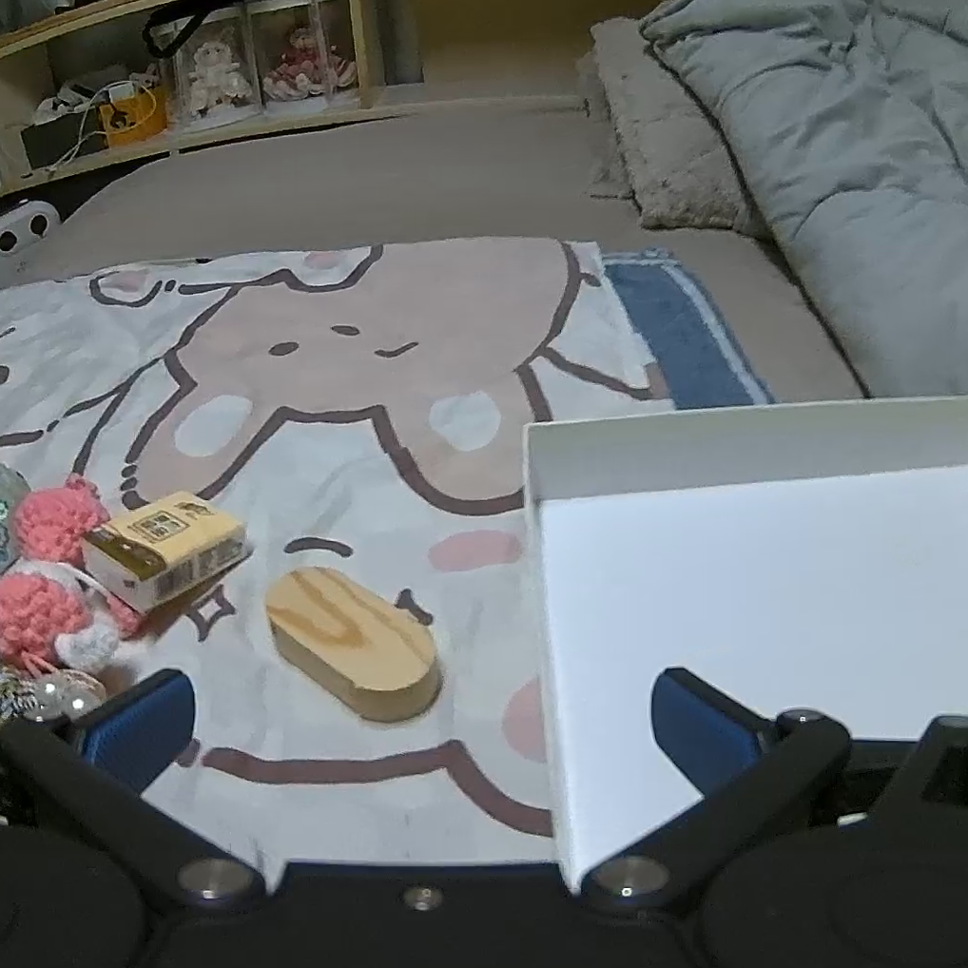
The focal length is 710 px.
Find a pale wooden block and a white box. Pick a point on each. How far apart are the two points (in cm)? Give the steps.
Pale wooden block: pixel (363, 648), depth ~ 30.2 cm
White box: pixel (886, 567), depth ~ 31.1 cm
Offset in the image plane ~ 26.7 cm
Depth offset = 31.1 - 30.2 = 0.9 cm
Distance = sqrt(offset in the image plane**2 + depth offset**2) = sqrt(26.7**2 + 0.9**2) = 26.7 cm
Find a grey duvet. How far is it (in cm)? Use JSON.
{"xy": [965, 193], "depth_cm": 44.0}
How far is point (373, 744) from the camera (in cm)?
28.6
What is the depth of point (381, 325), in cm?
53.7
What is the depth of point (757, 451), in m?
0.355
